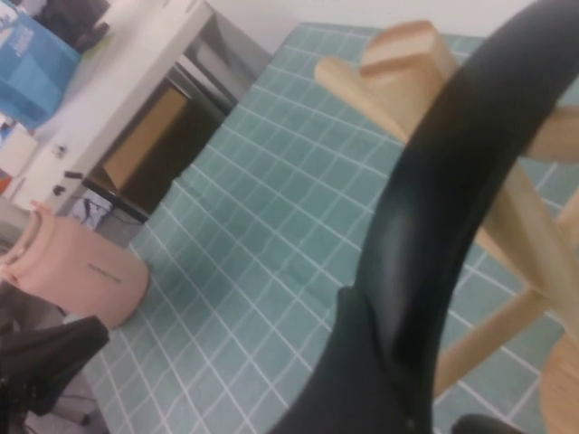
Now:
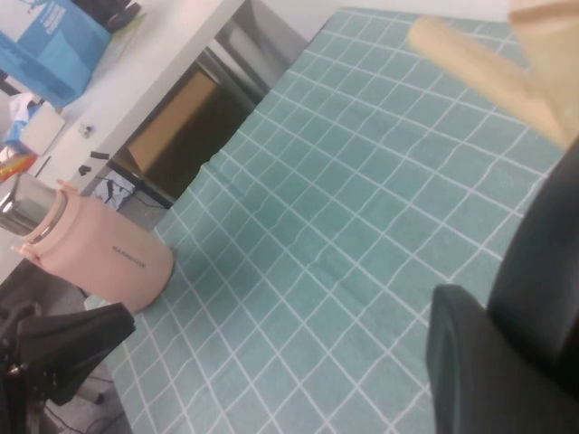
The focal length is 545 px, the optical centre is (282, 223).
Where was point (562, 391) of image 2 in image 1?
on the gripper
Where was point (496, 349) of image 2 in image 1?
on the gripper
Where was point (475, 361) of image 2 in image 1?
on the gripper
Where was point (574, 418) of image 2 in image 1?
on the gripper
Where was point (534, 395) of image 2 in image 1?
on the gripper
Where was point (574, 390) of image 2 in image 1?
on the gripper
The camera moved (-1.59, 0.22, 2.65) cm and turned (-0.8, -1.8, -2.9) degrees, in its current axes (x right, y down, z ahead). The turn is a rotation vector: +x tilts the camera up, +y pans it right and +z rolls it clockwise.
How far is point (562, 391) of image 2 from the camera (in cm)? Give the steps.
In image 1: it moves with the camera, so can't triangulate
Estimated depth ≈ 7.8 cm
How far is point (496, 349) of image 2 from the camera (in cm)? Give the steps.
In image 1: it moves with the camera, so can't triangulate
Estimated depth ≈ 8.8 cm
